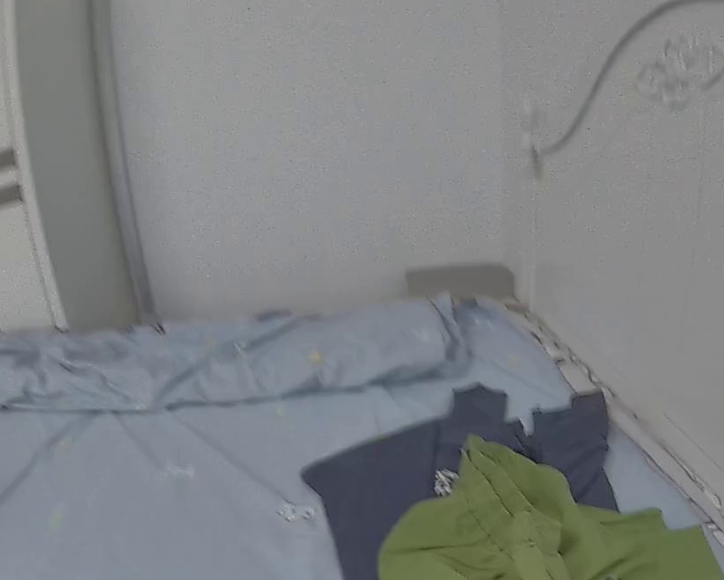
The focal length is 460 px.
closer: point x=566, y=411 or point x=377, y=209 = point x=566, y=411
distance from camera to point x=568, y=29 (inches) = 35.5
closest between point x=708, y=231 and point x=232, y=249 = point x=708, y=231
point x=580, y=451 depth (from camera) (inches) = 22.2
point x=159, y=86 depth value (inches) = 68.7
